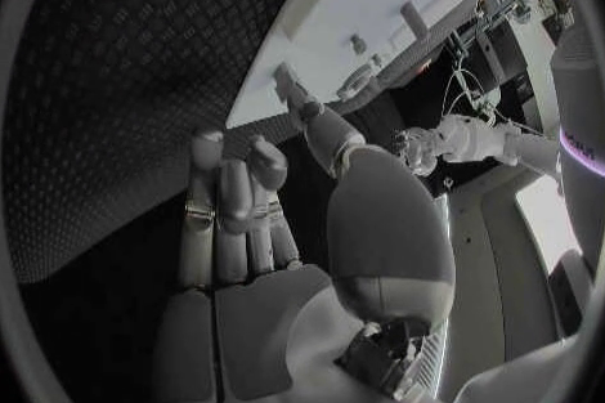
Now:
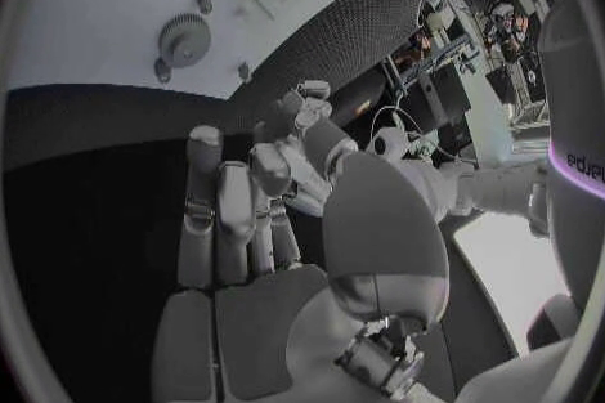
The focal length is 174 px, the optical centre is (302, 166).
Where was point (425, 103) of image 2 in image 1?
[485, 63]
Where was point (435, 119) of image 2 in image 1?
[495, 77]
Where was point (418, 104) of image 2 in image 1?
[480, 64]
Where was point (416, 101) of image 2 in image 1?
[477, 60]
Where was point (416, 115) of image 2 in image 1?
[478, 74]
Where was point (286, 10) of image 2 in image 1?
[403, 48]
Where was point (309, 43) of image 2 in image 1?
[406, 54]
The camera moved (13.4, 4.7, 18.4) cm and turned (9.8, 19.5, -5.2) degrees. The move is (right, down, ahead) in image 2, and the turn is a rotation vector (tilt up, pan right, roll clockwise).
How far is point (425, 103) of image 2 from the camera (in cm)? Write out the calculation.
Same point in image 1: (485, 63)
Lens distortion: too large to triangulate
Depth: about 105.8 cm
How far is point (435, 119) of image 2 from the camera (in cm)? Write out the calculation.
Same point in image 1: (495, 77)
Lens distortion: too large to triangulate
Depth: about 101.0 cm
